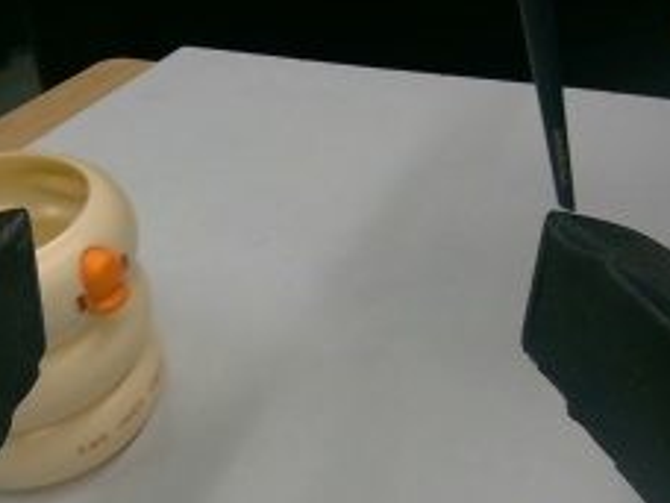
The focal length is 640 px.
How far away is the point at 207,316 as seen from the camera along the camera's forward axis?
31.0 centimetres

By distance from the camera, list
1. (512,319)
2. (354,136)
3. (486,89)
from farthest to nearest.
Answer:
(486,89) → (354,136) → (512,319)

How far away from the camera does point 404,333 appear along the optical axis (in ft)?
0.998

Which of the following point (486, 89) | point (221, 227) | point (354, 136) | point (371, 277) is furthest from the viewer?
point (486, 89)

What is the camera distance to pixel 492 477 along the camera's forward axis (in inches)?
9.61

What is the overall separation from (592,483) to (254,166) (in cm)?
27.8

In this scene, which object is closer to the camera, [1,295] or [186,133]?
[1,295]

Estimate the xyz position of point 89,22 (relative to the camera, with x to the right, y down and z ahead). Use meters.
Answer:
(-0.536, -0.502, 1.345)

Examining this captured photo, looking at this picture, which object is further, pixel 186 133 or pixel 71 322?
pixel 186 133

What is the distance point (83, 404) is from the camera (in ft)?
0.703

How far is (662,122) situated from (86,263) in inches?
16.76

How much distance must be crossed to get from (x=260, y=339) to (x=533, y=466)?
0.126 meters

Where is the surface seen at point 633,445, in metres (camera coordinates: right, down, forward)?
(0.037, 0.025, 0.086)

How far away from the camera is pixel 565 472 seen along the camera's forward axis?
248mm

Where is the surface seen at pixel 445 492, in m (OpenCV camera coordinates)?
(0.039, 0.088, 0.238)

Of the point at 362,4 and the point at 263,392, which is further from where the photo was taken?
the point at 362,4

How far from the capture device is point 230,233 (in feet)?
1.200

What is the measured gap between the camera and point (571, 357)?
0.313ft

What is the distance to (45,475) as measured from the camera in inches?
8.61

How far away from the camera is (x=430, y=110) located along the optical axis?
1.631 ft

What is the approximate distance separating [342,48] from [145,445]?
893 millimetres

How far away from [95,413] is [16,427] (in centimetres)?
2.8

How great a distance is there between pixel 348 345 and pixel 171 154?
222 millimetres
